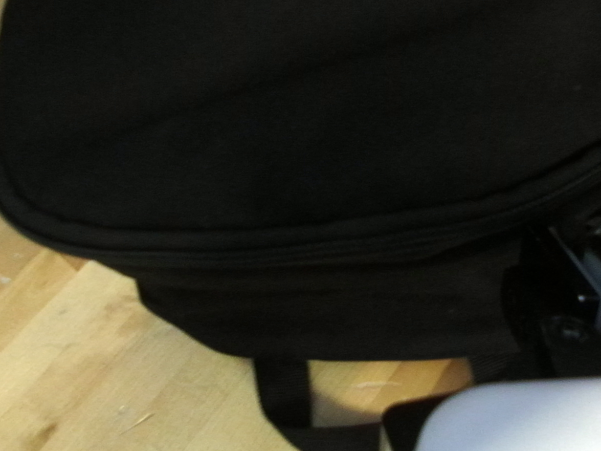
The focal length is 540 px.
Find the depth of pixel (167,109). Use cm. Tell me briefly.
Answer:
Estimated at 18 centimetres.
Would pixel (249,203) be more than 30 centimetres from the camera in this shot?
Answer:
No
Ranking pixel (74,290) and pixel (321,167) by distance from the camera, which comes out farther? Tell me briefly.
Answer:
Pixel (74,290) lies farther out.
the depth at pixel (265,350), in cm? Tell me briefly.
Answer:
23 centimetres or so.
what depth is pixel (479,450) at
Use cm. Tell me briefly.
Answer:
It's 7 centimetres away.
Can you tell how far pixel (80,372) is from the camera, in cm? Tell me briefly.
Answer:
Maybe 28 centimetres.
